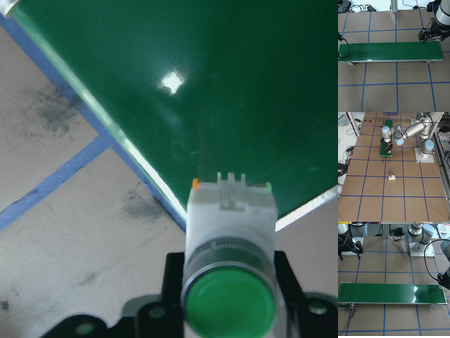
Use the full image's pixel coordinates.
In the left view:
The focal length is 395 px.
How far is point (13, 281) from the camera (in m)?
0.305
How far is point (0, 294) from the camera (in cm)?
31.0
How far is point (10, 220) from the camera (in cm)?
28.7
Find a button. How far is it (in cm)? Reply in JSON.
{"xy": [230, 271], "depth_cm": 10.5}
